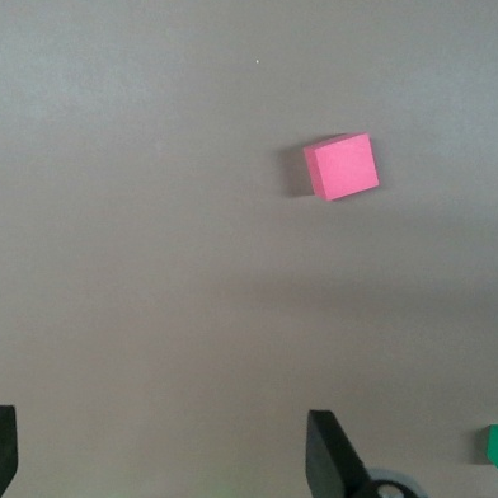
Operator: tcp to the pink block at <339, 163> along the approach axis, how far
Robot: Roughly 0.382m.
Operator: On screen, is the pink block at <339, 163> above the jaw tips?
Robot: Yes.
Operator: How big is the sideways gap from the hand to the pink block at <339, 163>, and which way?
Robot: Right by 0.169m.
